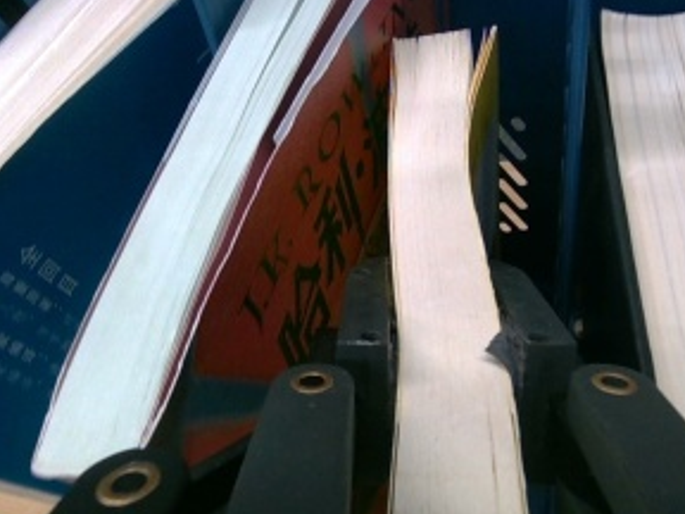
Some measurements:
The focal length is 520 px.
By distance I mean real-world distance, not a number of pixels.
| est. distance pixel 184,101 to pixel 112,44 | 26 millimeters. |
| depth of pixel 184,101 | 161 millimeters. |
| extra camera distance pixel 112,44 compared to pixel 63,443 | 70 millimeters. |
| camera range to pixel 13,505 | 359 millimeters. |
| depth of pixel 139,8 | 148 millimeters. |
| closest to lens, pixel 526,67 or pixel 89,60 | Pixel 89,60. |
